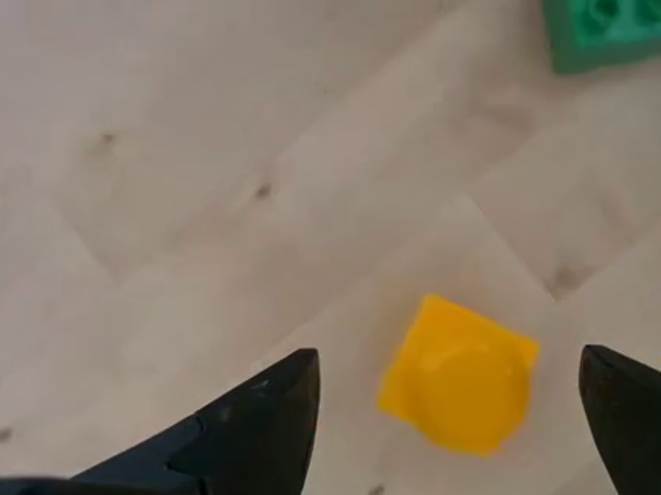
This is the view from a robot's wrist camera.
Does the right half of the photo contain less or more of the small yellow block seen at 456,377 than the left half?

more

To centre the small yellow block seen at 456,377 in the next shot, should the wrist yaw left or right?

right

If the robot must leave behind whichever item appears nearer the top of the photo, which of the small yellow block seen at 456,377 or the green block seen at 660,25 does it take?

the small yellow block

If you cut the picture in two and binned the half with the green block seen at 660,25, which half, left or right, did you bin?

right

